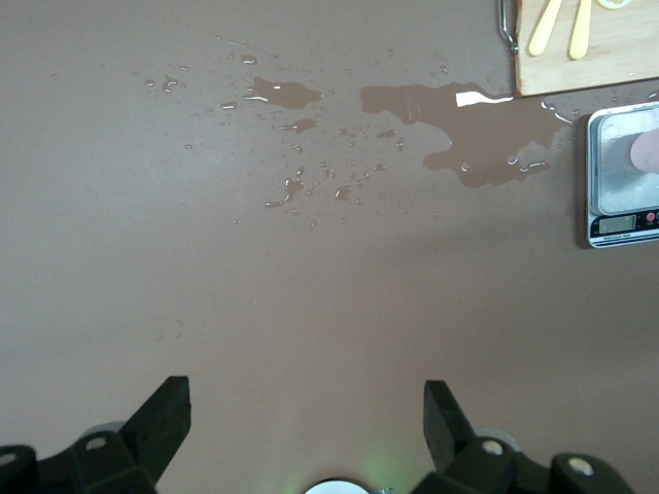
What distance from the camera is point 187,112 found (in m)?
0.572

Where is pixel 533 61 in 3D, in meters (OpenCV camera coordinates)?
(0.278, -0.263, 0.547)

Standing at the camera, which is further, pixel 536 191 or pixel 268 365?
pixel 268 365

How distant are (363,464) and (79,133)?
708 millimetres

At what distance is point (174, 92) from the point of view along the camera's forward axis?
565 millimetres

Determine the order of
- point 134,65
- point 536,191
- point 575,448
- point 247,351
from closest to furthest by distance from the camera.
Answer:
point 134,65, point 536,191, point 247,351, point 575,448

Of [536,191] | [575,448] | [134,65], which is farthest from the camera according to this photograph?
[575,448]

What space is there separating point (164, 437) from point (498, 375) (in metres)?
0.655

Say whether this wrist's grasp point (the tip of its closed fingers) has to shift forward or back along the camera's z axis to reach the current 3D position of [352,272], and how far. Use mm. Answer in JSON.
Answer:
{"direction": "forward", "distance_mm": 464}

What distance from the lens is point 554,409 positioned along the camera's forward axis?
687 millimetres

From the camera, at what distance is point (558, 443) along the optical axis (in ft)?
2.300

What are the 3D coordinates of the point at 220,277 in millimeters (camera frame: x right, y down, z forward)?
(-176, 41, 626)

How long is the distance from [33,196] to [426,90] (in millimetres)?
602

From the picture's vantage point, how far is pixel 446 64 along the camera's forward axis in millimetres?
562

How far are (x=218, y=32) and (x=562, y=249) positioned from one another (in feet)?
1.988

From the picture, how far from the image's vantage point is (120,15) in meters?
0.543

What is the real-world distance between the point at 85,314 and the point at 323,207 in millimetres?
419

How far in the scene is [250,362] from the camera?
660mm

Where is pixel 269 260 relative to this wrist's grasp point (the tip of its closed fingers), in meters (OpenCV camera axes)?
(-0.088, -0.047, 0.457)

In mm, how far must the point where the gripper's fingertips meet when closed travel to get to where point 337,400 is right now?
548

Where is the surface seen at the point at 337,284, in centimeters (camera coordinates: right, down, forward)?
(0.7, 5.2, 63.2)

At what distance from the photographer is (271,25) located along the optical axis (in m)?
0.548

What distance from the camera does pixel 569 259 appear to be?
0.629m

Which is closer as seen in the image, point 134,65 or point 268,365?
point 134,65

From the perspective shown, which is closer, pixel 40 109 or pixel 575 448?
pixel 40 109

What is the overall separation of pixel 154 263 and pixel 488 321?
1.773 ft

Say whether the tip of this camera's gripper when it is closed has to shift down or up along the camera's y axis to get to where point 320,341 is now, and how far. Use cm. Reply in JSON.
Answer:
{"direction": "down", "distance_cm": 8.5}
